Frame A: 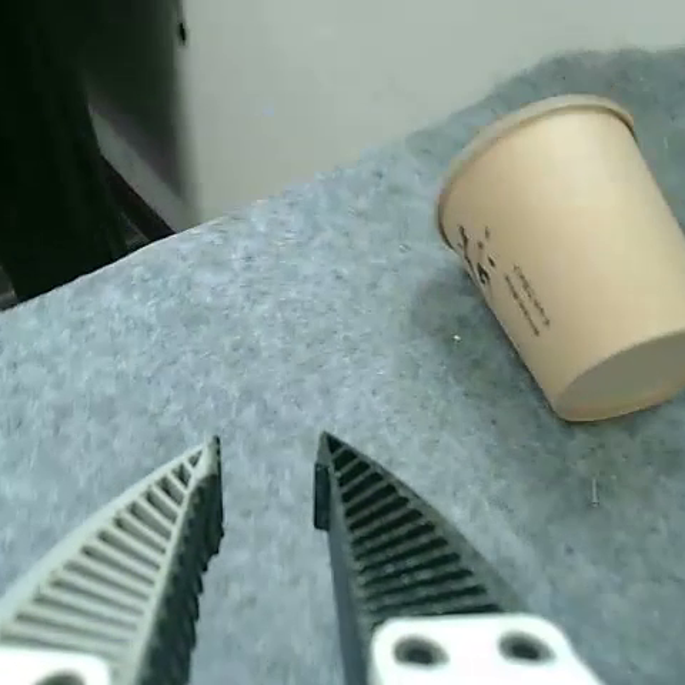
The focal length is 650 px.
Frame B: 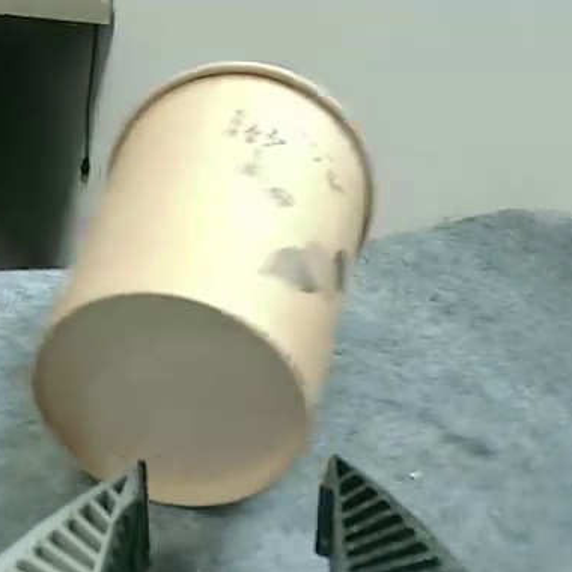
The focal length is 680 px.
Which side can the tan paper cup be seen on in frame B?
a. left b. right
a. left
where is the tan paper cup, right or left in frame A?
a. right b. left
a. right
